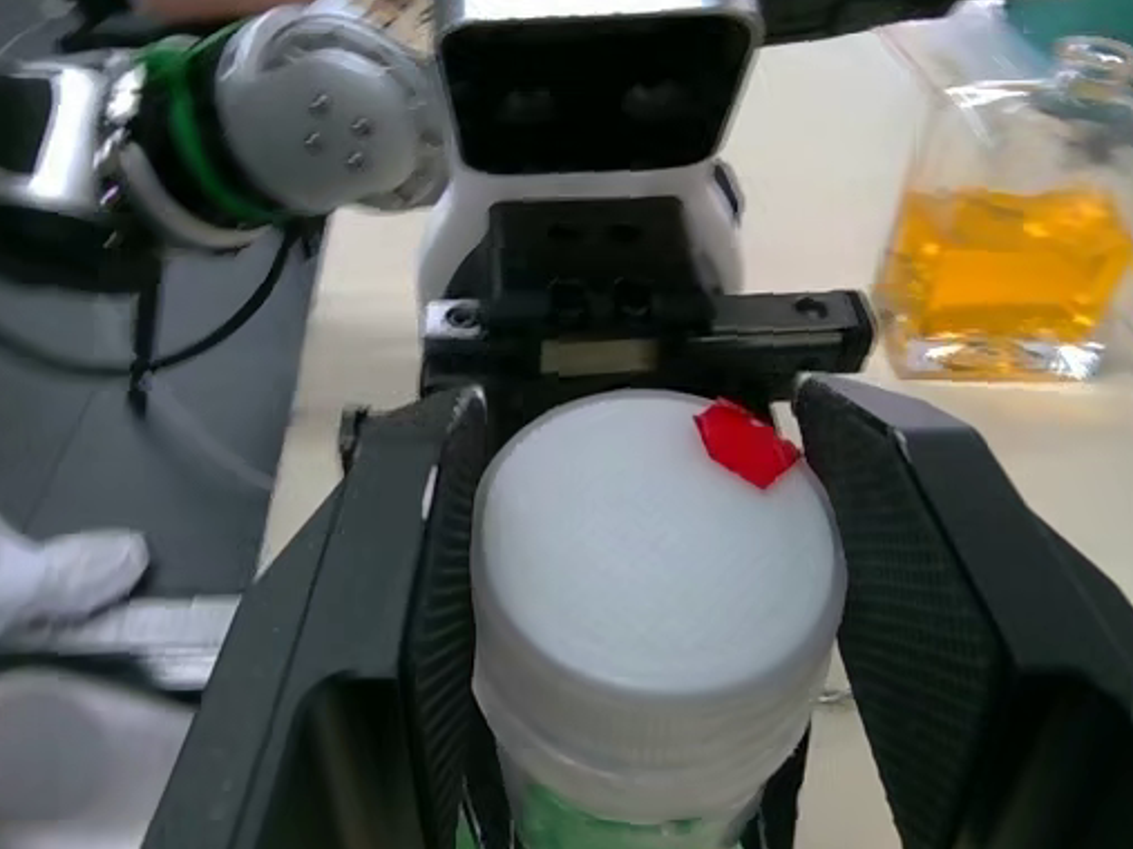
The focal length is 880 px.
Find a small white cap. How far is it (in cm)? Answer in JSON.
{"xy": [660, 595], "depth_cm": 8.0}
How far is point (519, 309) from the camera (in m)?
0.13
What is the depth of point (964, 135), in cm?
33.5
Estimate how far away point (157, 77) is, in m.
0.24
